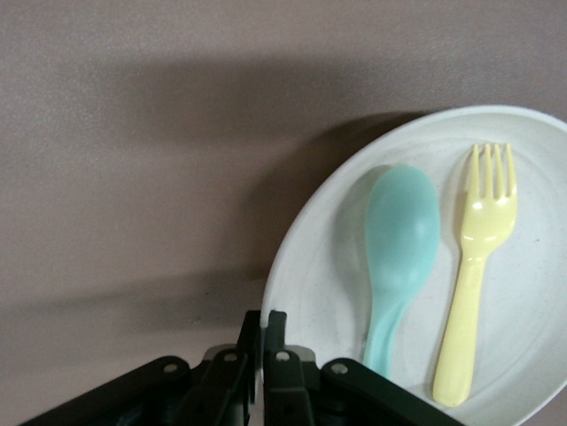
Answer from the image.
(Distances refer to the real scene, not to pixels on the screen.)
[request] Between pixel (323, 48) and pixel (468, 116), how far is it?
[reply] 7.2cm
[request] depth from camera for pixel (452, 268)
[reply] 18.8cm
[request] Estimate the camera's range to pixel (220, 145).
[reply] 14.8cm
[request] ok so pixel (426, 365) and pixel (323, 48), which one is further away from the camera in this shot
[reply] pixel (426, 365)
